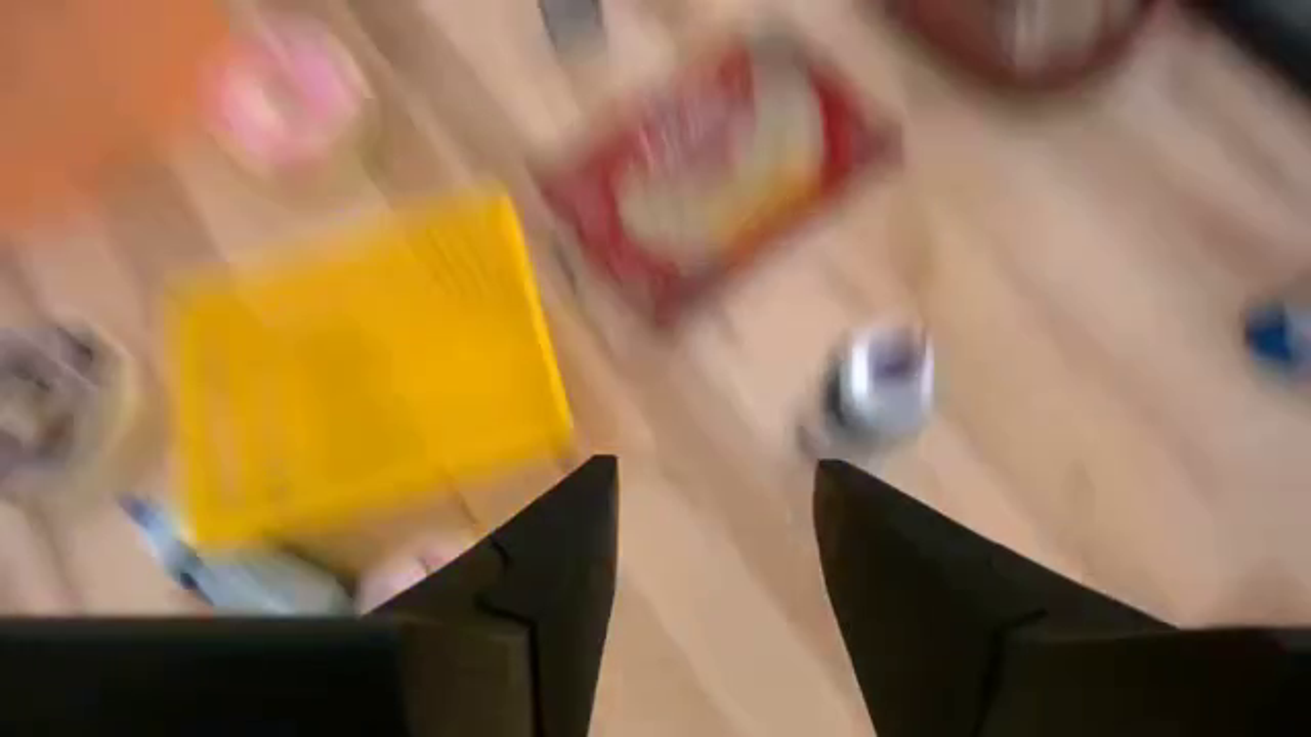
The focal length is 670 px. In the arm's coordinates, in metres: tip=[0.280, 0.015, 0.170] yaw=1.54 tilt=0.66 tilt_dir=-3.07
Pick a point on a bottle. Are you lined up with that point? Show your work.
Bottle: at (252, 582)
Spot straight below the gripper: (716, 540)
Error right in the image ≈ -0.185 m
Error up in the image ≈ -0.019 m
Image right, in the arm's axes = (cos(yaw), sin(yaw)) = (cos(1.54), sin(1.54)) = (0.031, 1.000)
Image up, in the arm's axes = (-sin(yaw), cos(yaw)) = (-1.000, 0.031)
Move = error right × image right + error up × image up = -0.185 × (0.031, 1.000) + (-0.019) × (-1.000, 0.031) = (0.013, -0.186) m
Target = tip + move = (0.280, 0.015) + (0.013, -0.186) = (0.293, -0.171) m
Distance to move = √(0.013² + (-0.186)²) = 0.186 m
Lined up (within 0.02 m)? 0.186 ≥ 0.02, so no
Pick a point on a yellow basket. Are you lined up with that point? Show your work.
Yellow basket: at (371, 389)
Spot straight below the gripper: (716, 540)
Error right in the image ≈ -0.162 m
Error up in the image ≈ 0.069 m
Image right, in the arm's axes = (cos(yaw), sin(yaw)) = (cos(1.54), sin(1.54)) = (0.031, 1.000)
Image up, in the arm's axes = (-sin(yaw), cos(yaw)) = (-1.000, 0.031)
Move = error right × image right + error up × image up = -0.162 × (0.031, 1.000) + 0.069 × (-1.000, 0.031) = (-0.074, -0.160) m
Target = tip + move = (0.280, 0.015) + (-0.074, -0.160) = (0.206, -0.145) m
Distance to move = √((-0.074)² + (-0.160)²) = 0.176 m
Lined up (within 0.02 m)? 0.176 ≥ 0.02, so no
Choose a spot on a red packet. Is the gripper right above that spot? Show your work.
Red packet: at (740, 150)
Spot straight below the gripper: (716, 540)
Error right in the image ≈ 0.016 m
Error up in the image ≈ 0.186 m
Image right, in the arm's axes = (cos(yaw), sin(yaw)) = (cos(1.54), sin(1.54)) = (0.031, 1.000)
Image up, in the arm's axes = (-sin(yaw), cos(yaw)) = (-1.000, 0.031)
Move = error right × image right + error up × image up = 0.016 × (0.031, 1.000) + 0.186 × (-1.000, 0.031) = (-0.186, 0.022) m
Target = tip + move = (0.280, 0.015) + (-0.186, 0.022) = (0.094, 0.037) m
Distance to move = √((-0.186)² + 0.022²) = 0.187 m
Lined up (within 0.02 m)? 0.187 ≥ 0.02, so no
